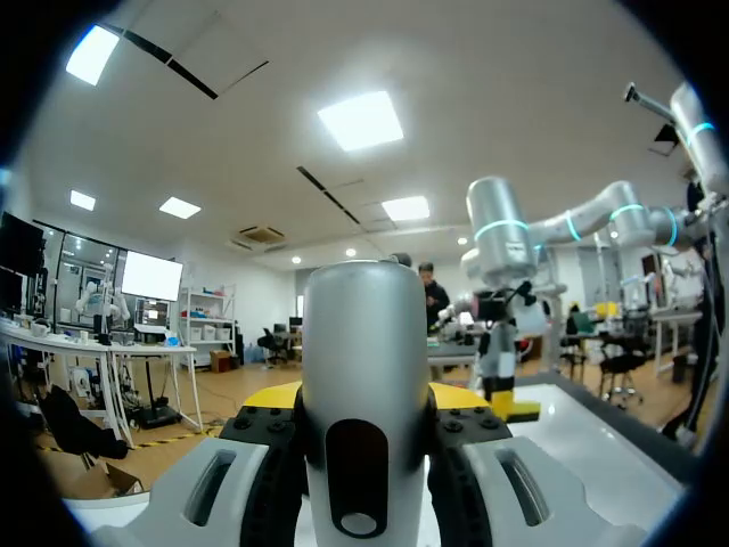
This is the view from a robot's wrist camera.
Question: How much farther from the viewer is the surface at column 190, row 209 than the surface at column 336, row 88? Round it. Don't use digits.
Answer: One hundred thirty-seven centimetres

Question: What's the camera depth reading for the surface at column 224, row 264? Round it. Don't use digits.
Answer: Four hundred forty-nine centimetres

Question: Based on this photo, what's the distance between the surface at column 224, row 264 and the surface at column 563, row 272? Round it. Don't use digits.
Answer: Seven hundred thirty-six centimetres

Question: what depth is the surface at column 396, row 156 at
Round it. Don't use digits.
Answer: Two hundred thirty-one centimetres

Question: What is the distance between the camera and the surface at column 402, row 140? Round it. Don't use digits.
Answer: Two hundred six centimetres

Question: farther from camera: the surface at column 563, row 272 than the surface at column 342, row 97?
Answer: Yes

